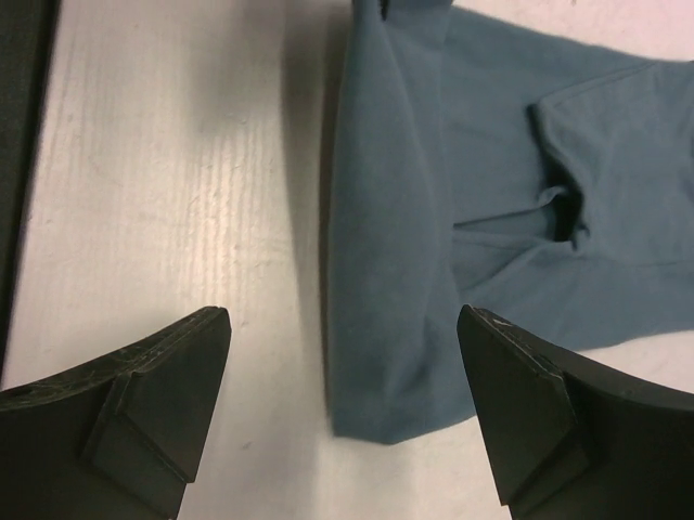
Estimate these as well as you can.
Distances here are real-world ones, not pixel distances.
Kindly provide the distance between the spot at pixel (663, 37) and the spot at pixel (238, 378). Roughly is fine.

Straight line: 50 centimetres.

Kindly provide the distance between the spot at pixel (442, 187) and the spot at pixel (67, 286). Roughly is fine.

Straight line: 19 centimetres.

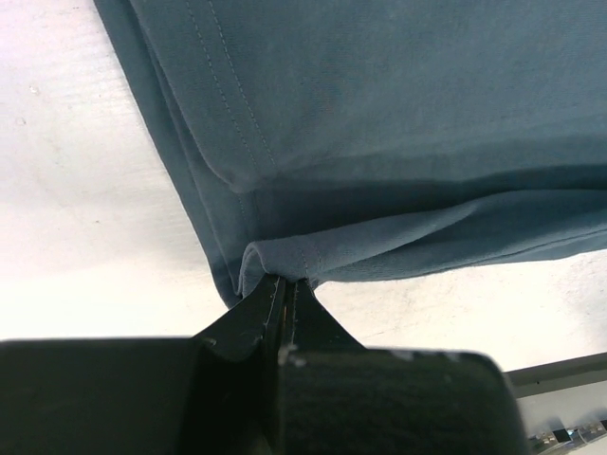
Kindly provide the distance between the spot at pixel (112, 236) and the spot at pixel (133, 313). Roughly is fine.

Straight line: 7 centimetres.

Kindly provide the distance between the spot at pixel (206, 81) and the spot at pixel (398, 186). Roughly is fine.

Straight line: 10 centimetres.

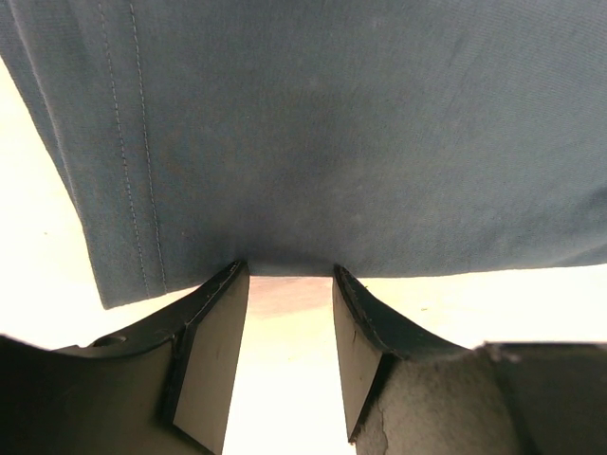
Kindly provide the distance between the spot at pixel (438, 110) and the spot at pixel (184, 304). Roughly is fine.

Straight line: 9 centimetres.

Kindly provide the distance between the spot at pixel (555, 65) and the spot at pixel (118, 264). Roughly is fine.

Straight line: 15 centimetres.

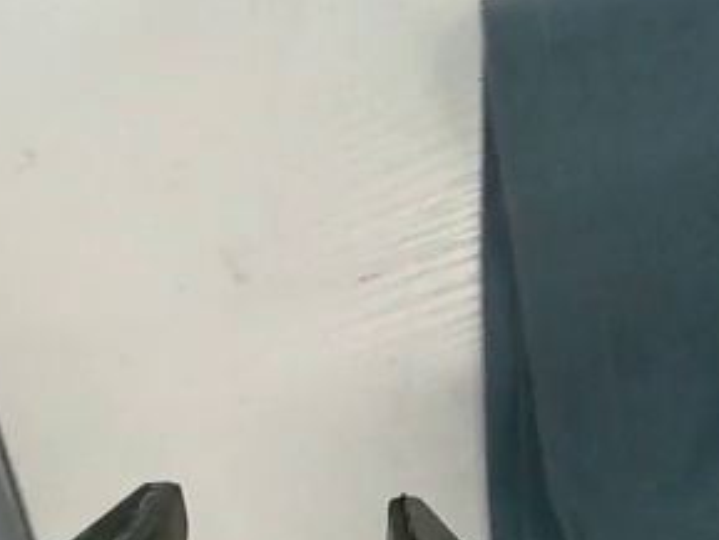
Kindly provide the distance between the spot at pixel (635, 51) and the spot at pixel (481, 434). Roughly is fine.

Straight line: 11 centimetres.

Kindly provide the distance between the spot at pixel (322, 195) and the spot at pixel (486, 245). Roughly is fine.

Straight line: 5 centimetres.

